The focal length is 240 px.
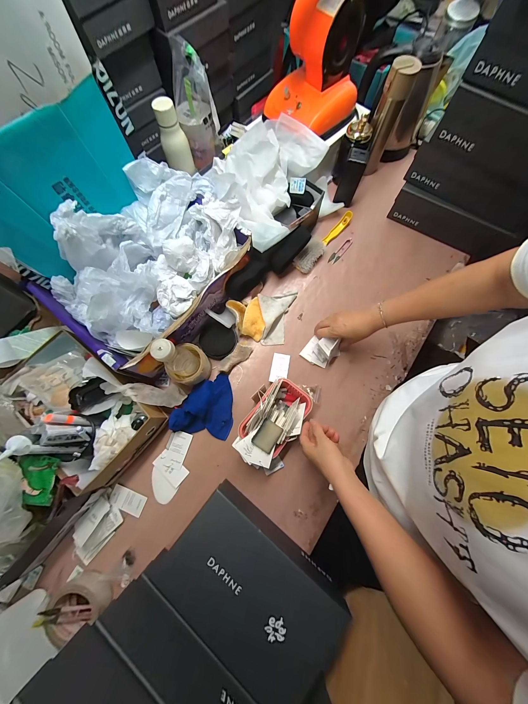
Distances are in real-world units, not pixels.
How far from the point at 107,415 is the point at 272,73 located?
1.135 metres

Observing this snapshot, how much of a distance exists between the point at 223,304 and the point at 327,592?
1.998 feet

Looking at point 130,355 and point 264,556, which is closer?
point 264,556

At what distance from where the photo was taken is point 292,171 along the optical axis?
62.7 cm

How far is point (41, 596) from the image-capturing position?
0.475 meters

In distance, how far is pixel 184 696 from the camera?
0.315 meters

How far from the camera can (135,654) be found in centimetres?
31.7

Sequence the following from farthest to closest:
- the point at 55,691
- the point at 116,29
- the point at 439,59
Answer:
the point at 439,59 > the point at 116,29 > the point at 55,691

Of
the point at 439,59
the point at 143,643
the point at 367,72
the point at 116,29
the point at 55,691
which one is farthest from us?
the point at 367,72

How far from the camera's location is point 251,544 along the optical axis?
0.418 metres

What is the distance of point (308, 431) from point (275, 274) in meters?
0.424

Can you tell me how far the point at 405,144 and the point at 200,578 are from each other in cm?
126.3

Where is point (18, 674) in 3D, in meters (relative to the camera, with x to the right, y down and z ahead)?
(-0.388, 0.510, 0.372)

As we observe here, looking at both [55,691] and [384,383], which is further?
[384,383]

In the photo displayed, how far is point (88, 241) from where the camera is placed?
1.456 feet

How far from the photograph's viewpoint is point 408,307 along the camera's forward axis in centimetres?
42.6

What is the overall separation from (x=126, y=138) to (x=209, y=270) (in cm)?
29.0

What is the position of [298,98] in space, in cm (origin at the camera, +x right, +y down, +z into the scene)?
(8.7, -63.6, 59.0)

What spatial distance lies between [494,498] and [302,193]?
725mm

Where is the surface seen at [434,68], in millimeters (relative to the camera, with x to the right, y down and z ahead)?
(431, -718, 596)

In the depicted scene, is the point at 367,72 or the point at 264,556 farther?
the point at 367,72

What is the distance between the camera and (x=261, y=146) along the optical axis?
1.898ft

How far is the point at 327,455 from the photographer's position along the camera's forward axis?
410mm
